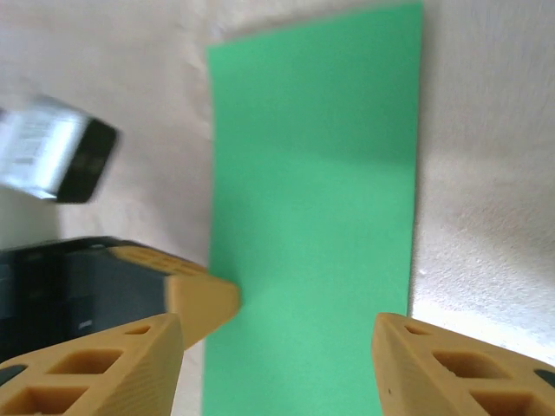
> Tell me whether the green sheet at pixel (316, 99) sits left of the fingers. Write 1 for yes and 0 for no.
0
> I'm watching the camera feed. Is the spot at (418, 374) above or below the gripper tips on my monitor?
below
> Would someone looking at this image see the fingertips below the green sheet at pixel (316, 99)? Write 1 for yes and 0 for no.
1
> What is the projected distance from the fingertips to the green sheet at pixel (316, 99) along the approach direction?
0.078 m
